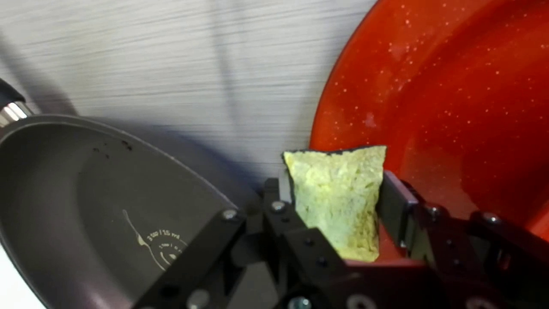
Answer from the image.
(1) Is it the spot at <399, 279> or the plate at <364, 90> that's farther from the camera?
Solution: the plate at <364, 90>
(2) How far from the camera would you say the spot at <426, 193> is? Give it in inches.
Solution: 6.9 in
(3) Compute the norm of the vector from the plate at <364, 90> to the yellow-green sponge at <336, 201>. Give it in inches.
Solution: 2.2 in
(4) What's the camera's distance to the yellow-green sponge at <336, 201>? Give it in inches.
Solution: 6.0 in
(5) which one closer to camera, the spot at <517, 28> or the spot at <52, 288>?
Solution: the spot at <517, 28>
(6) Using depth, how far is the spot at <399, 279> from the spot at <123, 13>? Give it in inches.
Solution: 8.3 in
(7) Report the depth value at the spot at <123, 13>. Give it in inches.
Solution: 7.9 in
